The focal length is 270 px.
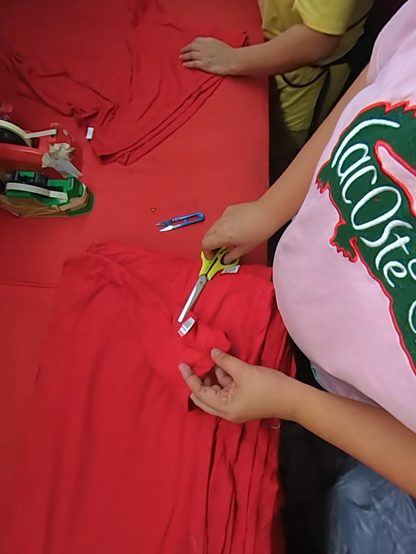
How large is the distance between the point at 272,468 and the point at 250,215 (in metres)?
0.388

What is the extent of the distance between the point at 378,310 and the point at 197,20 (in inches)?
37.73

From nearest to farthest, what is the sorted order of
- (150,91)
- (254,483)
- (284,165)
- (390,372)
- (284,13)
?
(390,372)
(254,483)
(284,13)
(150,91)
(284,165)

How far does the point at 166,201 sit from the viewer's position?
1.937 ft

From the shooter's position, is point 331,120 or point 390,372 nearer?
point 390,372

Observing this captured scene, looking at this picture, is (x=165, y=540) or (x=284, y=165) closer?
(x=165, y=540)

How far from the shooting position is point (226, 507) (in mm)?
384

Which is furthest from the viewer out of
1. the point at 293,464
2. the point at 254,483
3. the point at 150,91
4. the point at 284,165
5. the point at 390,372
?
the point at 284,165

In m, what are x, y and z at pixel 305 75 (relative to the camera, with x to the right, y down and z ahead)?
(0.265, -0.545, 0.720)

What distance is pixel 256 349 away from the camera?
44.0cm

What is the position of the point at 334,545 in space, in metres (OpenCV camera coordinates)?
(0.330, 0.703, 0.697)

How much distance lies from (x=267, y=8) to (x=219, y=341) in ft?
2.622

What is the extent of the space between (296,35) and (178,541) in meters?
0.926

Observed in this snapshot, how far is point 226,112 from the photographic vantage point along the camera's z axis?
0.670 m

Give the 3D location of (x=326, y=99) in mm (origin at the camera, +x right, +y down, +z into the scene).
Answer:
(355, -531, 796)

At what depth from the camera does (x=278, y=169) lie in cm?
95.5

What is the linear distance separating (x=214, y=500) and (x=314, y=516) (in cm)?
57.1

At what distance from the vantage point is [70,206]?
1.857 feet

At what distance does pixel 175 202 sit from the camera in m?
0.592

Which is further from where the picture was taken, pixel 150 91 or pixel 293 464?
pixel 293 464

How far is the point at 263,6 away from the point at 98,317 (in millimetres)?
861

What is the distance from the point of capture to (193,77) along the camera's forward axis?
696 mm

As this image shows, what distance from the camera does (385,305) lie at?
19.2 cm
